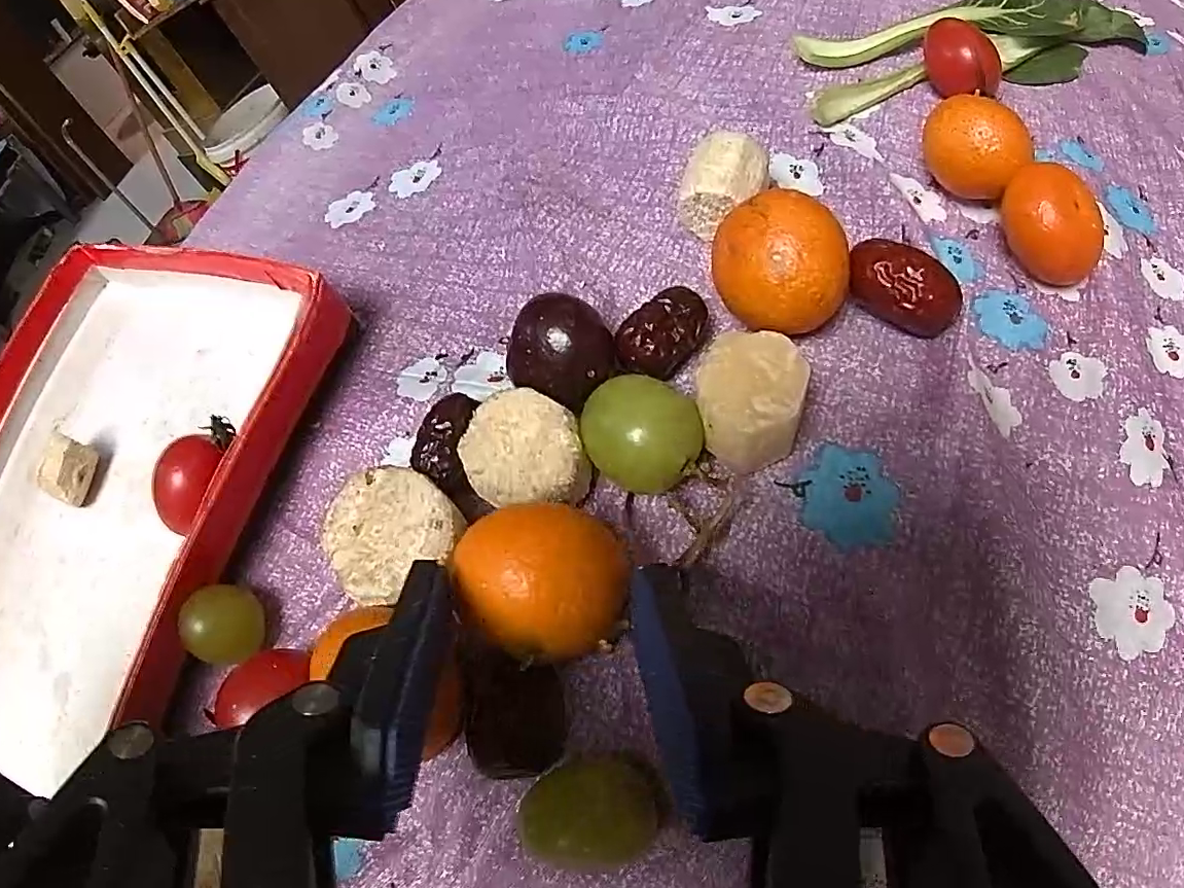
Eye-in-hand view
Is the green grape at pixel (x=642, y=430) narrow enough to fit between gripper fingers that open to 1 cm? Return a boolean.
False
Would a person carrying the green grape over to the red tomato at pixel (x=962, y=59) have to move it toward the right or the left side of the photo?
Right
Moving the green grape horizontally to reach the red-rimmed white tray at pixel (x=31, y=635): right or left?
Left
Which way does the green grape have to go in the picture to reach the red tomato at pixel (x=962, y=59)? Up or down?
Up
